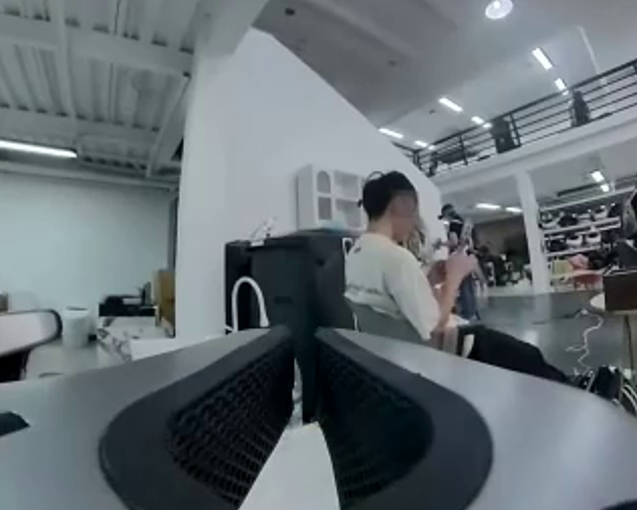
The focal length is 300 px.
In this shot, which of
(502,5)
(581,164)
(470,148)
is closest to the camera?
(502,5)

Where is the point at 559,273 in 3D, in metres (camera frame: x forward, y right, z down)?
(4.606, 4.105, 0.500)

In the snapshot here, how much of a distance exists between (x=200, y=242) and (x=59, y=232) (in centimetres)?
354.7

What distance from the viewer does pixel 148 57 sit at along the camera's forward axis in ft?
5.941

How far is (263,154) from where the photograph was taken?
2790mm

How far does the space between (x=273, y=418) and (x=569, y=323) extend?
4.138m

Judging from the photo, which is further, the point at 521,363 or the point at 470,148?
the point at 470,148

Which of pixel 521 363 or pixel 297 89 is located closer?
pixel 521 363

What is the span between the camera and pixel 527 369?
1.105 m

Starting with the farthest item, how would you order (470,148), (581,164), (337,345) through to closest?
(470,148), (581,164), (337,345)

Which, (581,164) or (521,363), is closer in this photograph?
(521,363)

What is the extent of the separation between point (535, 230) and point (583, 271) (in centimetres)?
106.8

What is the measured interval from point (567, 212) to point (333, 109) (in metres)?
4.505

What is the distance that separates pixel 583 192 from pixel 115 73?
23.226 feet

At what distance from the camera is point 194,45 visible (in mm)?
1926

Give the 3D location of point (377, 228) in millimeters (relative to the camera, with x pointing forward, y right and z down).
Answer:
(1110, 218, -91)

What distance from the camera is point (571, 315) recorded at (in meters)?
3.283

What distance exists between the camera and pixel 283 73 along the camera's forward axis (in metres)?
3.038

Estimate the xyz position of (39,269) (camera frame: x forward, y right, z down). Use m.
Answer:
(3.402, -3.846, 0.411)

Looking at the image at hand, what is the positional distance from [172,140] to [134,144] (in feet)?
2.095

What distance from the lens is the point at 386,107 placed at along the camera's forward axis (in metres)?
6.314

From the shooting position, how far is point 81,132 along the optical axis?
283.0cm

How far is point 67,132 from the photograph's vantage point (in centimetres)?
273.7
